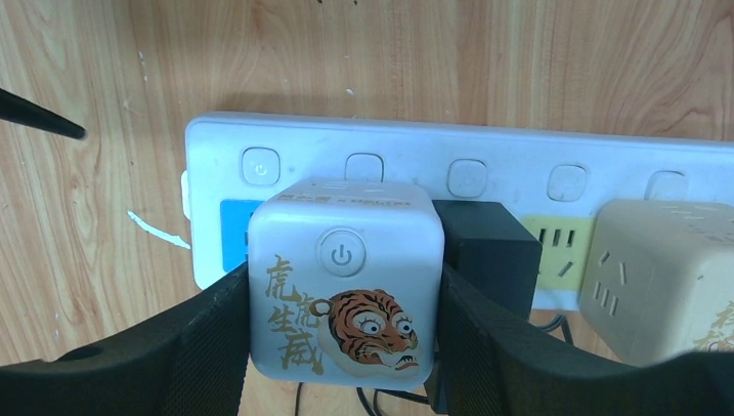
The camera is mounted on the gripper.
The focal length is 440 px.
Prompt: Would pixel column 616, row 102 be farther from the viewpoint than pixel column 729, row 231? Write 1 for yes and 0 for no.
Response: 1

Prompt: Would pixel column 197, row 298 be farther from the viewpoint than pixel column 148, row 55? Write 1 for yes and 0 for no.
Response: 0

Prompt: Would pixel column 383, row 372 be farther from the viewpoint than pixel column 722, row 111? Write 1 for yes and 0 for no.
Response: 0

